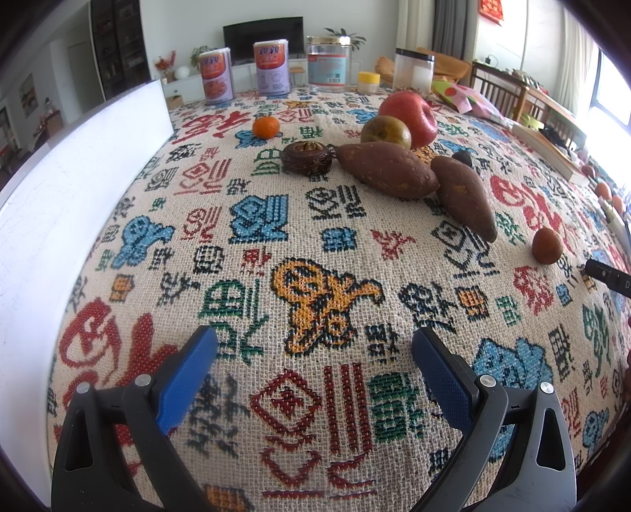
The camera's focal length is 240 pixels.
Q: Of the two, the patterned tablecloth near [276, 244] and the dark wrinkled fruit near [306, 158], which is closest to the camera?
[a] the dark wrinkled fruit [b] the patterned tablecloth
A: b
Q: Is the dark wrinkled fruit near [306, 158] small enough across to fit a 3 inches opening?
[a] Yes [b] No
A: a
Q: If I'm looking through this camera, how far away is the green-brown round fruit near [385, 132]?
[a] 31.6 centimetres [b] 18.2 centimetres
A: b
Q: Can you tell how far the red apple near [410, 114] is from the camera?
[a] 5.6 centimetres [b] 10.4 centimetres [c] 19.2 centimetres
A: c
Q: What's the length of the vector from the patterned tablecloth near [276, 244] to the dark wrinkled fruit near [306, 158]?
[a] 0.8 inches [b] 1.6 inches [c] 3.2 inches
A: c
